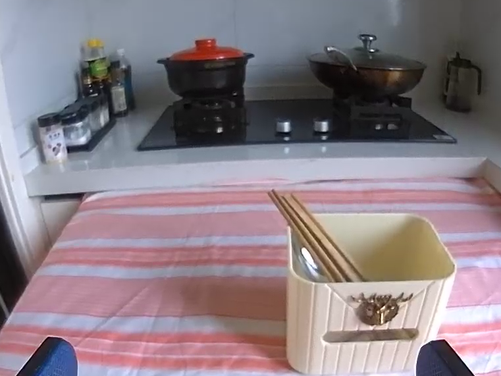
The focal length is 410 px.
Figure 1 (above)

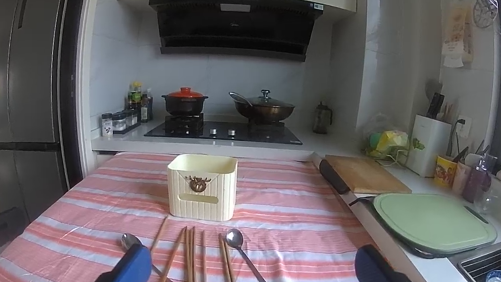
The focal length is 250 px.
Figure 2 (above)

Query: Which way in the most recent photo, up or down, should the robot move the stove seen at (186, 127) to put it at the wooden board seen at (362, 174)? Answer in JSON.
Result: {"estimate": "down"}
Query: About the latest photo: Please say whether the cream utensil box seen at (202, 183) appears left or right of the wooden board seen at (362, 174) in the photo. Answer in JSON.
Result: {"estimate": "left"}
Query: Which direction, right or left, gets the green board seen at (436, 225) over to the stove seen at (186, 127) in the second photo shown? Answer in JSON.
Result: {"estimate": "left"}
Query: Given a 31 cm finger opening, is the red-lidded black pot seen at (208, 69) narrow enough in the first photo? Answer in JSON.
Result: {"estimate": true}
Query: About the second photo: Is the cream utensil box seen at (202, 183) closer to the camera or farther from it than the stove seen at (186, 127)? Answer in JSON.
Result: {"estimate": "closer"}
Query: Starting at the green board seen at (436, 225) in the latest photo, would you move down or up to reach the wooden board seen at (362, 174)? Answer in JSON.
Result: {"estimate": "up"}
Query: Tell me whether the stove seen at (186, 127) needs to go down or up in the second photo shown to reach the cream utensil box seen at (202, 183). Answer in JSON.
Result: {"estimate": "down"}
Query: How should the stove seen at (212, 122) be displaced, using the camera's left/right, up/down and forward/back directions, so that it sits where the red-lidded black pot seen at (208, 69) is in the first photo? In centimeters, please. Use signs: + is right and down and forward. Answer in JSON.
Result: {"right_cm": -0.7, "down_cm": -11.9, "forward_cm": -5.9}
